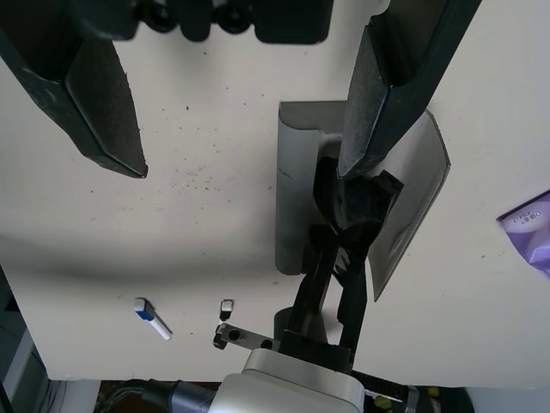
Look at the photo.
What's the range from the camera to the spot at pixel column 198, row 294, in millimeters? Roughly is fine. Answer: About 354 millimetres.
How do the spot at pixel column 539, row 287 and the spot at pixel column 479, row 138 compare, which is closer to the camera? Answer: The spot at pixel column 479, row 138.
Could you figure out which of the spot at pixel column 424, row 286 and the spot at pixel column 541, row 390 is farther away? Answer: The spot at pixel column 541, row 390.
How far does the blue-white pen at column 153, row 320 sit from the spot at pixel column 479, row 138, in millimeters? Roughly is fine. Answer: About 361 millimetres.
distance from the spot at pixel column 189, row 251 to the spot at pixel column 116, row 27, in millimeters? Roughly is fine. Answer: About 250 millimetres.
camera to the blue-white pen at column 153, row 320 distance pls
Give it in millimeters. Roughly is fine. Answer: About 379 millimetres.
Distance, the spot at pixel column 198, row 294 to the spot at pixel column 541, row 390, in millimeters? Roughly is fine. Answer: About 1591 millimetres.
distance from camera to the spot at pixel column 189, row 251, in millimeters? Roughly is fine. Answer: About 291 millimetres.
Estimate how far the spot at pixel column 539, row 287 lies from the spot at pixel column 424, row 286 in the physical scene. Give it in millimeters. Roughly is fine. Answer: About 156 millimetres.
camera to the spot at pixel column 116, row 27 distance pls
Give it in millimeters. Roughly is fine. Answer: About 56 millimetres.
